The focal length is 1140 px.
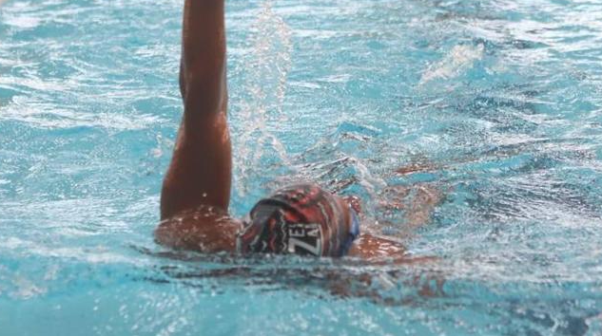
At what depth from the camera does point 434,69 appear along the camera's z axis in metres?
4.48

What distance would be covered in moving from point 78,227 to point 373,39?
227cm

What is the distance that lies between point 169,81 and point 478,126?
51.0 inches

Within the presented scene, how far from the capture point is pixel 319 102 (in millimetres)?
4128

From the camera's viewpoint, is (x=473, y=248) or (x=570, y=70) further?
(x=570, y=70)

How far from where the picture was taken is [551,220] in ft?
9.41

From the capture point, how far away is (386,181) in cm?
316

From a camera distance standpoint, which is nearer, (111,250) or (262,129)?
(111,250)

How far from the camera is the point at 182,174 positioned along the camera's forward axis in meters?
2.51

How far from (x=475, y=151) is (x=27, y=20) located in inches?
110

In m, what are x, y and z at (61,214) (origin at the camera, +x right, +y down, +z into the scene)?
(-0.64, 0.12, 3.05)

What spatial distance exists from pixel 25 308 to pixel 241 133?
135 cm

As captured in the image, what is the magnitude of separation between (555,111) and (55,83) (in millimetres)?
1890

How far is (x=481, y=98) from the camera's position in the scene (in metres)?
4.10

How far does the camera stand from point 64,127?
12.7 feet

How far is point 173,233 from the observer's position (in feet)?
8.25

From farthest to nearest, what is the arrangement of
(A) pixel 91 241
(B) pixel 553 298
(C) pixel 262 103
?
(C) pixel 262 103 > (A) pixel 91 241 > (B) pixel 553 298

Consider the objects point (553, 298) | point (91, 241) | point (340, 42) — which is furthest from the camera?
point (340, 42)

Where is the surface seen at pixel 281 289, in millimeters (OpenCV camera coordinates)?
(-40, 253, 2397)

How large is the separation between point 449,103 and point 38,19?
7.68 ft

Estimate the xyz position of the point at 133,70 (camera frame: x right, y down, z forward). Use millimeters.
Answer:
(-669, -390, 4567)

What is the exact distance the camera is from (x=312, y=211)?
235cm

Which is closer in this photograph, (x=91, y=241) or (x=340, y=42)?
(x=91, y=241)
